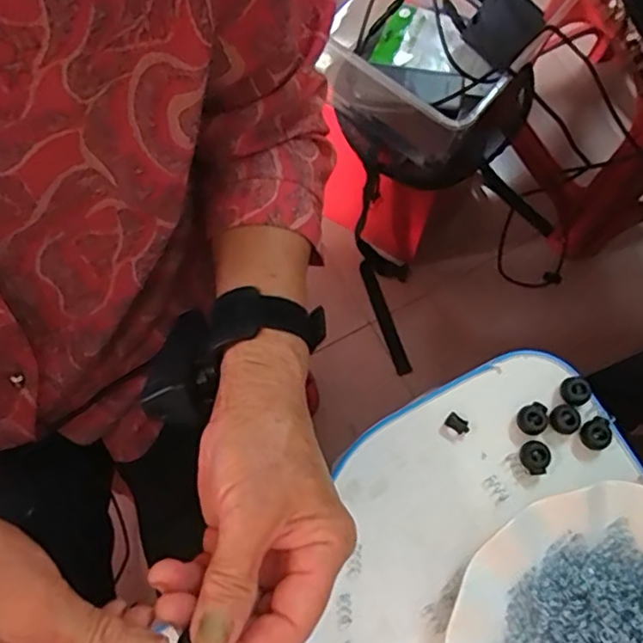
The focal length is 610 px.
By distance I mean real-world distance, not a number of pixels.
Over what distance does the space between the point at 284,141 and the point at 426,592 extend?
28.3 centimetres

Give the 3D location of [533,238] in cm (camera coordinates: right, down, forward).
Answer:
(39.0, -15.3, 111.8)

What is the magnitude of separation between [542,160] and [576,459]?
0.788 metres

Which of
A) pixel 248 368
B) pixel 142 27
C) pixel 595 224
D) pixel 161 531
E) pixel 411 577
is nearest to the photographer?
pixel 142 27

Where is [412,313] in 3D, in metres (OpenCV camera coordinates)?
(0.164, -0.015, 1.102)

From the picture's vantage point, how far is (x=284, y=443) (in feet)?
0.910

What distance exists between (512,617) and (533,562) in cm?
3.2

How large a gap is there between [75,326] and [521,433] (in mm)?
285

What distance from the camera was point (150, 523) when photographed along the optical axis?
1.774ft

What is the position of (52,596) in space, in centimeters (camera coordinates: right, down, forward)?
(-10.6, 10.8, 23.8)

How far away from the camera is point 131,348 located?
1.430 ft

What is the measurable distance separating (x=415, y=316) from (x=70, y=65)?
0.903 meters

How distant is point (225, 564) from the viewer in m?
0.259

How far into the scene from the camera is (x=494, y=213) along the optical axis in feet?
3.764

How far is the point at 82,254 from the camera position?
0.355 metres

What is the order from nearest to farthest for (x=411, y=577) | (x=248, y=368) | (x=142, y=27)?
(x=142, y=27) → (x=248, y=368) → (x=411, y=577)

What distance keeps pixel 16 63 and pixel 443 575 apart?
33.3cm

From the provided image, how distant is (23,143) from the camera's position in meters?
0.271

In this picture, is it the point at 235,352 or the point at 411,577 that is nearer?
the point at 235,352

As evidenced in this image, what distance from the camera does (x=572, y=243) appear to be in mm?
1054

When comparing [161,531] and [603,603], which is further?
[161,531]

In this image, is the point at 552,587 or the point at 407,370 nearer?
the point at 552,587

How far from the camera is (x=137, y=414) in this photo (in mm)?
478
